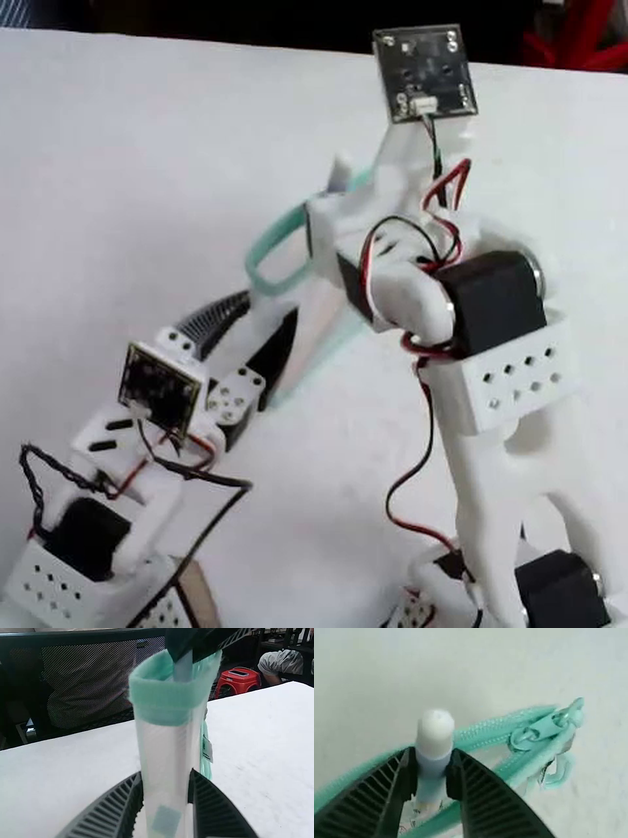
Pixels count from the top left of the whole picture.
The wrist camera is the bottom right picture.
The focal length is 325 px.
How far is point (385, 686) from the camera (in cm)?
35.3
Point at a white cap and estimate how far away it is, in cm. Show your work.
Pixel: (435, 731)
Edges: (416, 732), (453, 736)
Size in pixels = √((453 − 416)² + (736 − 732)²) = 37 px
True size ≈ 1.5 cm
Distance = focal length × true size ÷ size in pixels = 325 × 1.5 ÷ 37 = 13.2 cm
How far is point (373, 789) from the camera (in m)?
0.112
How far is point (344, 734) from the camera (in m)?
0.343
